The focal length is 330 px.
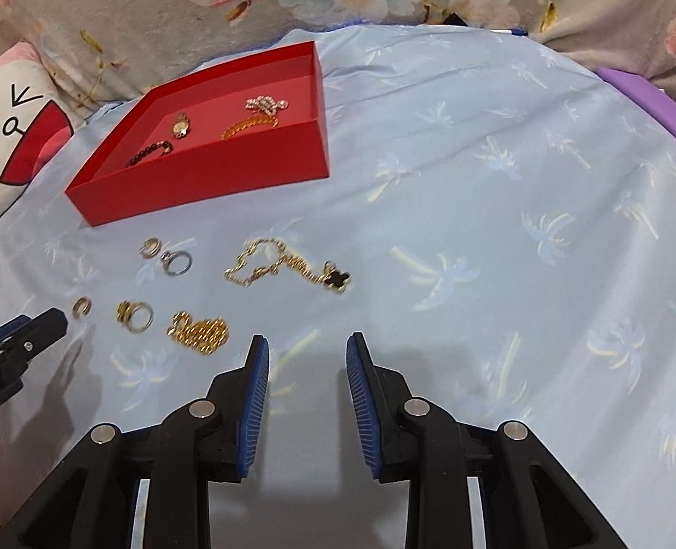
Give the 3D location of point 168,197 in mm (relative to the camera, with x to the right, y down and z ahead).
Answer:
(-138, -63, 243)

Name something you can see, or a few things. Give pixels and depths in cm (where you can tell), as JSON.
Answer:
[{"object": "clover bracelet", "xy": [336, 279]}, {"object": "red box", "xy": [219, 172], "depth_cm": 22.8}]

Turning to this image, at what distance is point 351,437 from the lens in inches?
5.07

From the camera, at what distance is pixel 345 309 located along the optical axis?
0.169 metres

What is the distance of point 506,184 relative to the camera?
210 millimetres

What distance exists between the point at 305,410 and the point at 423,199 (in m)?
0.149

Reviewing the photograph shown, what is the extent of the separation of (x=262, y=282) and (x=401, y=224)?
0.296 ft

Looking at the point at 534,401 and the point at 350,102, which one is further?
the point at 350,102

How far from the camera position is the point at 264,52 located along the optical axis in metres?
0.348

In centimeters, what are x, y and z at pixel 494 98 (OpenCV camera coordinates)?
(17.3, -18.5, 29.2)

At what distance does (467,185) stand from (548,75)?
0.300 meters

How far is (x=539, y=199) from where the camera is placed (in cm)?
19.8

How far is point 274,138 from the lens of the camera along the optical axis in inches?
8.28

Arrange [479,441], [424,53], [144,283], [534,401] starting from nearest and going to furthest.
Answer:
[479,441] < [534,401] < [144,283] < [424,53]

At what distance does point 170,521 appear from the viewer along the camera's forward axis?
0.138ft

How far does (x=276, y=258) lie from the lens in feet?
0.651

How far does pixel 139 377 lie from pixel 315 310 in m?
0.108

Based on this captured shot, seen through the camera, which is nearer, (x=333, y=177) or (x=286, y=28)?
(x=333, y=177)
